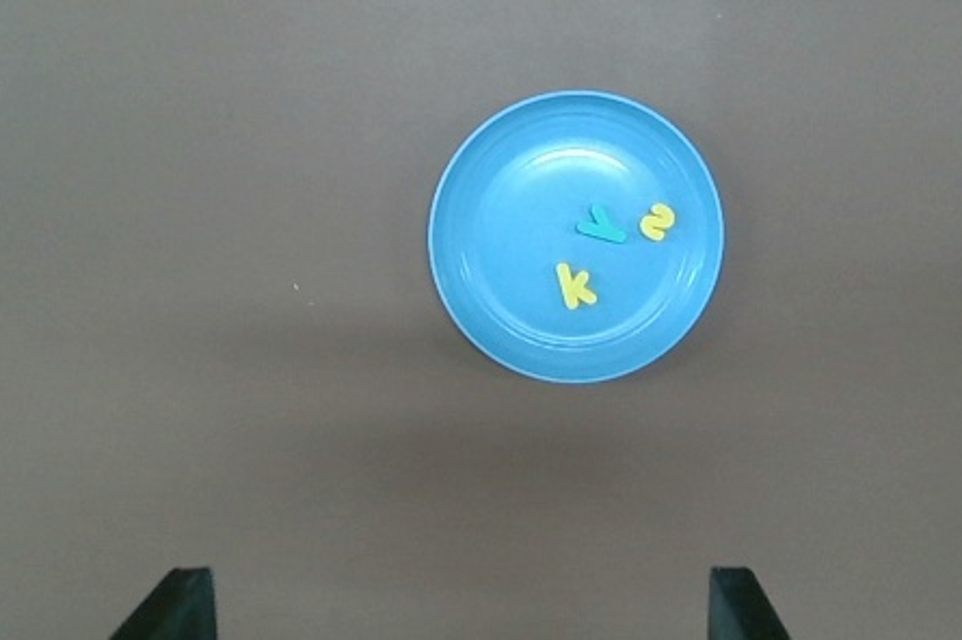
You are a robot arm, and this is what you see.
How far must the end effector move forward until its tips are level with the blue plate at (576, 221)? ~42.2 centimetres
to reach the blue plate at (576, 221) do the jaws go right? yes
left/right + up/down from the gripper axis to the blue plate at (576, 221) right 5.0 centimetres / up 5.8 centimetres
